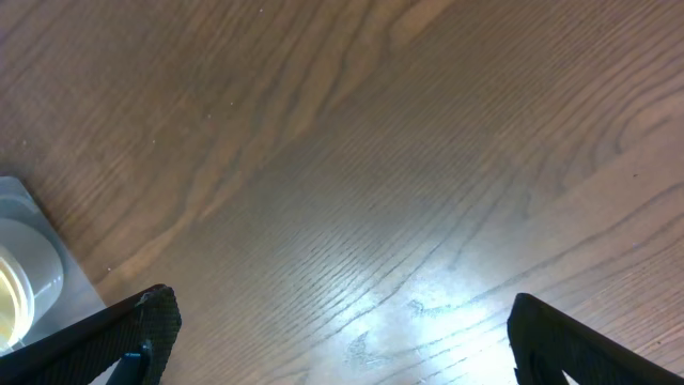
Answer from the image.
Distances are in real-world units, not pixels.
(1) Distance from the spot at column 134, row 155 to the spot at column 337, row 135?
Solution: It's about 18.0 centimetres.
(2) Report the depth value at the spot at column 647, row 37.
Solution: It's roughly 26.1 centimetres from the lens.
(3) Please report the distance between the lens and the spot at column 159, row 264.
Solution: Its depth is about 32.8 centimetres.
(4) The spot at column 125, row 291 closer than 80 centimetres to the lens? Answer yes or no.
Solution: yes
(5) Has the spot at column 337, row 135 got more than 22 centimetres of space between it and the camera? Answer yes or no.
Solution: yes
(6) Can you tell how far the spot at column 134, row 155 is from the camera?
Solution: The depth is 30.4 centimetres.
